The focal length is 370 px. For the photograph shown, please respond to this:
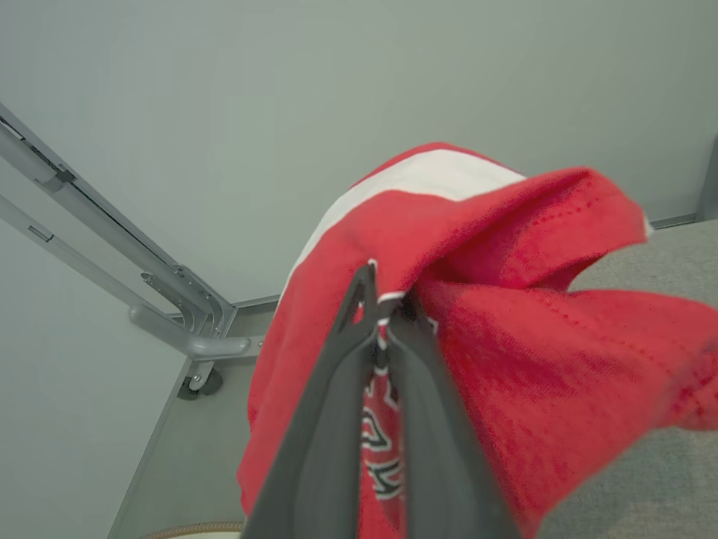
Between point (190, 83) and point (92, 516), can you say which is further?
point (92, 516)

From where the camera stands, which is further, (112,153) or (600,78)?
(112,153)

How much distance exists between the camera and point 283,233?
2.321 feet

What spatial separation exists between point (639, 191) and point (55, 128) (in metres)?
0.929

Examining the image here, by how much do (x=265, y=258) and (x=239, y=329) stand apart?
210mm

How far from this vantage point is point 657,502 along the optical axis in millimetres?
170

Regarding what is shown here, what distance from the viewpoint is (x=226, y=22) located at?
43.3 centimetres

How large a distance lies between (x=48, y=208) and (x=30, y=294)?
14.8 cm

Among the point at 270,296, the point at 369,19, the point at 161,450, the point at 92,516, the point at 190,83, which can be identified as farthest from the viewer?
the point at 270,296

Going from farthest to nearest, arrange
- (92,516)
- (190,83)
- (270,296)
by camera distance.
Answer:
(270,296), (92,516), (190,83)

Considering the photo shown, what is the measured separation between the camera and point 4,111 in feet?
1.846

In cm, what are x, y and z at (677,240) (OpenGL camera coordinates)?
(23.7, 2.1, -26.0)

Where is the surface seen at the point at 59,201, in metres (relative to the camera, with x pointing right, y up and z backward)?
(-0.515, 0.118, -0.624)

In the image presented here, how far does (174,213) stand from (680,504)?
0.768m

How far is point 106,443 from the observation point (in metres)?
0.641

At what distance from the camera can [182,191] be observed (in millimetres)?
657

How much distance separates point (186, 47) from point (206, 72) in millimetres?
35

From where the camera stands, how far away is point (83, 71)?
50.4 cm

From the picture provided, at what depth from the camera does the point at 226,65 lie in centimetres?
47.4

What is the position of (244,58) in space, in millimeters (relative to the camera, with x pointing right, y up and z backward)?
(-148, 273, -464)

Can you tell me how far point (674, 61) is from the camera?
394mm

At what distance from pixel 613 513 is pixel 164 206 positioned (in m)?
0.750
